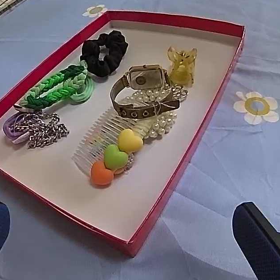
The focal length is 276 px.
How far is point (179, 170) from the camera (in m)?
0.187
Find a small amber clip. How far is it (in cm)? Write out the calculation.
Pixel: (183, 69)
Opposite edges: (179, 85), (182, 49)
Span in the image = √((182 - 179)² + (85 - 49)²) = 36 px
Real span ≈ 3.9 cm
Distance from the camera = focal length × real span / span in the image = 276 × 3.9 / 36 = 29.9 cm
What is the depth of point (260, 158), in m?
0.203
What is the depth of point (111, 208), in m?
0.203
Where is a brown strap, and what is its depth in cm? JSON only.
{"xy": [142, 95], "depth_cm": 26.7}
